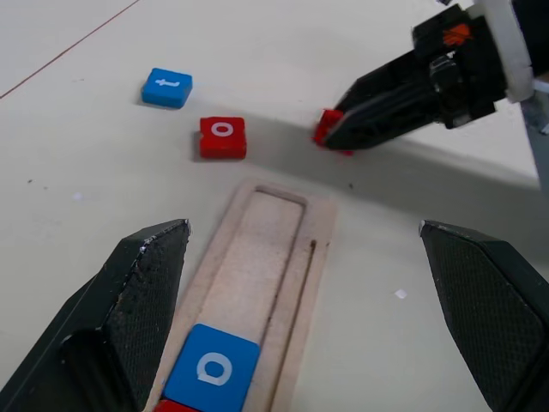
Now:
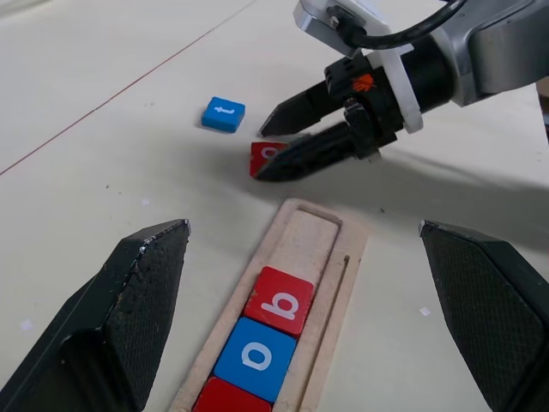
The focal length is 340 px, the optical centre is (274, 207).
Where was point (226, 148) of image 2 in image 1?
[173, 127]
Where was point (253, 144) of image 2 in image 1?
[202, 120]
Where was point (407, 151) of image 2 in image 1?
hidden
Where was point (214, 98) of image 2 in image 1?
[154, 69]
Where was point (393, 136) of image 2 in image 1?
moved
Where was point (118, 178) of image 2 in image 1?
[43, 171]
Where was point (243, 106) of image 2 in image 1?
[189, 76]
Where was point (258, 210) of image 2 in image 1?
[212, 196]
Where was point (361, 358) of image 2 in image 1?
[335, 355]
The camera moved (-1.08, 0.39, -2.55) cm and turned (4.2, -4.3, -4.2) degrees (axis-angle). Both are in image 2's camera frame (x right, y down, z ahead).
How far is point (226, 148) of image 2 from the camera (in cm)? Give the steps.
In image 1: (173, 127)
Lens distortion: small
Without the rotation = (173, 127) rotated by (-4.2, 4.3, 4.2) degrees = (206, 148)
Parallax in x = 206 - 226 = -20 px
Pixels from centre = 206 - 274 = -68 px
Depth = (focal length * move right - pixels from centre * move ahead) / parallax = (340 * (-1.08) - (-68) * (-2.55)) / (-20) = (-367.2 - 173.4) / (-20) = -540.6 / (-20) = 27.0 cm
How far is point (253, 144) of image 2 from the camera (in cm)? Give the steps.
In image 1: (202, 120)
Lens distortion: small
Without the rotation = (202, 120) rotated by (-4.2, 4.3, 4.2) degrees = (235, 143)
Parallax in x = 235 - 253 = -18 px
Pixels from centre = 235 - 274 = -39 px
Depth = (focal length * move right - pixels from centre * move ahead) / parallax = (340 * (-1.08) - (-39) * (-2.55)) / (-18) = (-367.2 - 99.45) / (-18) = -466.65 / (-18) = 25.9 cm
